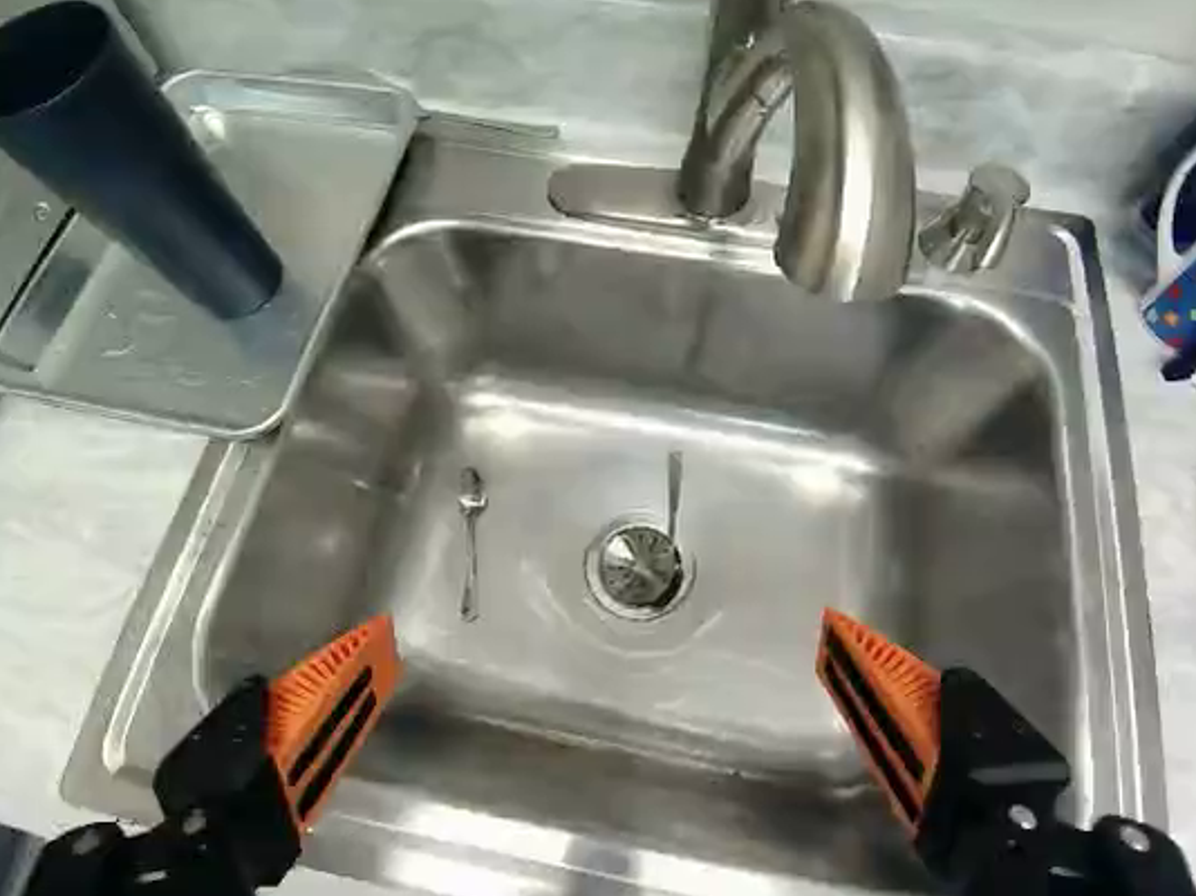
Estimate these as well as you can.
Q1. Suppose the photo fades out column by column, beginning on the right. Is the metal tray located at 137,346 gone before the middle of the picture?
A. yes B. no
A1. B.

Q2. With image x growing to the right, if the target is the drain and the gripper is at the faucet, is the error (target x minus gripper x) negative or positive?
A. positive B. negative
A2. B.

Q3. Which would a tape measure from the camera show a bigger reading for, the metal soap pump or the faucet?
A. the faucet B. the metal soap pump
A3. B.

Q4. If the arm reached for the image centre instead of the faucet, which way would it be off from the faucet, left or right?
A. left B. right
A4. A.

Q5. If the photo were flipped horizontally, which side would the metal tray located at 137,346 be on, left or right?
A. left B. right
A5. B.

